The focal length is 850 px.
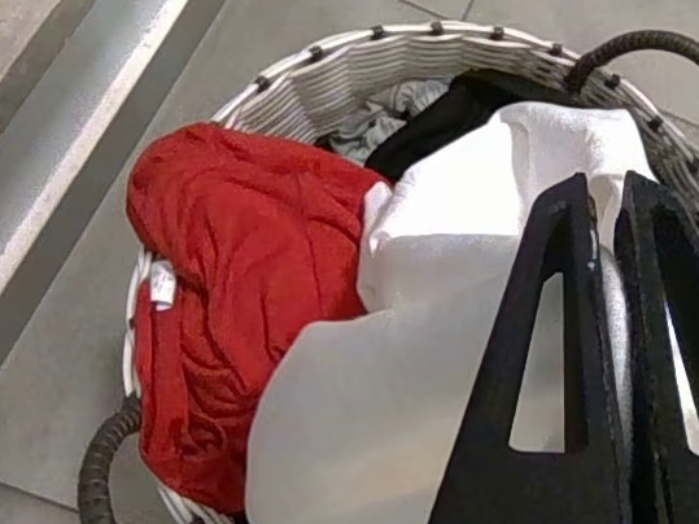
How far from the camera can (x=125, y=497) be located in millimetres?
766

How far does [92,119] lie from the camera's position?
791 millimetres

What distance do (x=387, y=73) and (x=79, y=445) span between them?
43.2 cm

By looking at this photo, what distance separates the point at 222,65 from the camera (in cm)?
91.0

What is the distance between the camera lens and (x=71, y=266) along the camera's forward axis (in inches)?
32.94

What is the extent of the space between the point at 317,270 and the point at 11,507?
0.451 meters

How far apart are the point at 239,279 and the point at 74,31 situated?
34.9 cm

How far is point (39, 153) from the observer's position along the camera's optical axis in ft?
2.422

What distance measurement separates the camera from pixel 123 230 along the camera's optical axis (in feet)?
2.783

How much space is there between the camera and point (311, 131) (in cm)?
61.9

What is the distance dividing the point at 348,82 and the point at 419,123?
2.25 inches

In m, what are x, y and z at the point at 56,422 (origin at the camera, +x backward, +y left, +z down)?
(-0.790, 0.242, 0.136)

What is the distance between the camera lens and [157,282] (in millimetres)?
476

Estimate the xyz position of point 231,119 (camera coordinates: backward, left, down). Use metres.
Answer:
(-0.522, 0.066, -0.084)

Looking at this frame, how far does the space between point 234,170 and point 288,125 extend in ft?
0.442

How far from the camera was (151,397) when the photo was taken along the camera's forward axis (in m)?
0.468

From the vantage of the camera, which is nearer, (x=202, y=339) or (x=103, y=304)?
(x=202, y=339)

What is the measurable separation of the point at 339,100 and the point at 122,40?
282 mm

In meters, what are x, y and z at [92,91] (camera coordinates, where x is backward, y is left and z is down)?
(-0.777, 0.212, -0.147)
